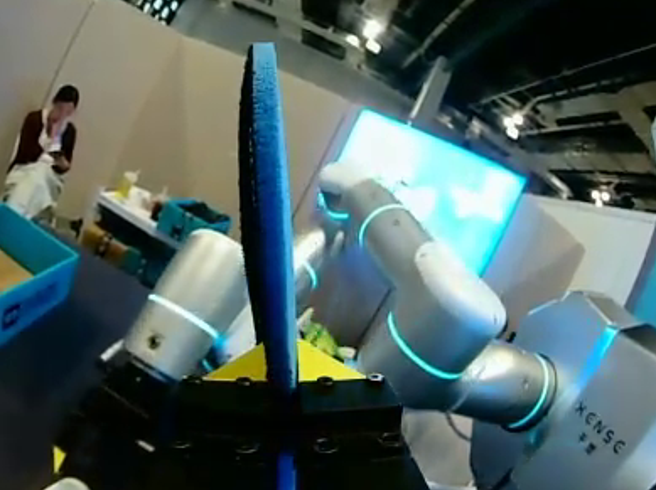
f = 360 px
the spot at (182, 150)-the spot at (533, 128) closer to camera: spot at (182, 150)
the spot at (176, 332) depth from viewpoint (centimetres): 36.2
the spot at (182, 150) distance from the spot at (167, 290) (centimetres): 231.8
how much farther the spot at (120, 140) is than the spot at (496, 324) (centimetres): 200.7
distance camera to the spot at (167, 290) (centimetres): 38.2
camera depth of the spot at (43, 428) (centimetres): 40.3
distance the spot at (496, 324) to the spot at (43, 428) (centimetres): 70.4
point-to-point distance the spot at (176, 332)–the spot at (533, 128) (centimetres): 774.6
